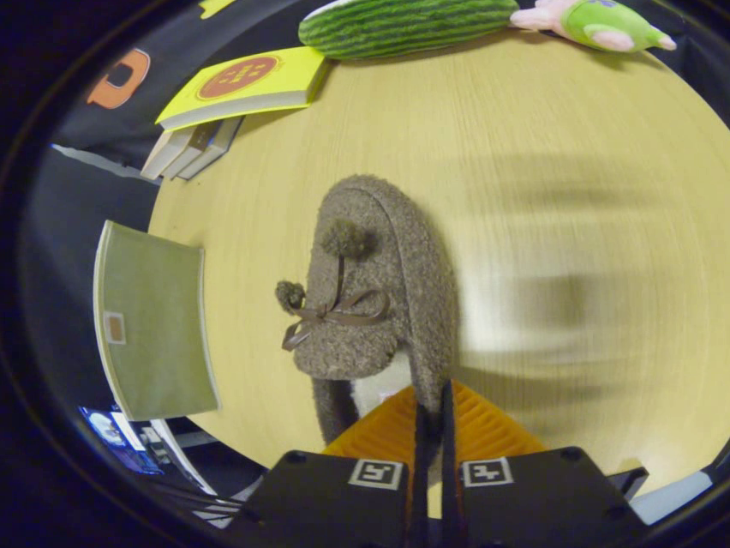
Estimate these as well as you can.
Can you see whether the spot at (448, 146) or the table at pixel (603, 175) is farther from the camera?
The more distant is the spot at (448, 146).
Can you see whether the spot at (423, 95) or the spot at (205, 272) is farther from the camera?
The more distant is the spot at (205, 272).
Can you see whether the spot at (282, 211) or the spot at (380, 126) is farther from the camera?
The more distant is the spot at (282, 211).
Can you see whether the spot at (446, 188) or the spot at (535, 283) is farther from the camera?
The more distant is the spot at (446, 188).
